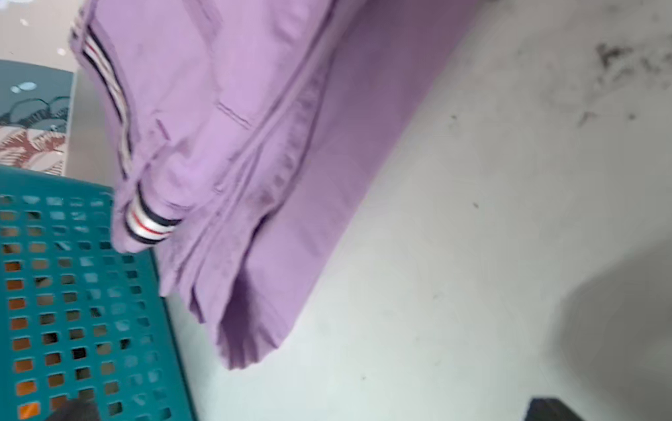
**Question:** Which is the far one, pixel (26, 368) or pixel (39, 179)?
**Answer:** Pixel (39, 179)

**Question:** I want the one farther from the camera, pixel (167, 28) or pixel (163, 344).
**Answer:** Pixel (163, 344)

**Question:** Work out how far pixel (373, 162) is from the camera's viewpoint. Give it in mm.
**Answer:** 147 mm

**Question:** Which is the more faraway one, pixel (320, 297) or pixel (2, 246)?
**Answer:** Pixel (2, 246)

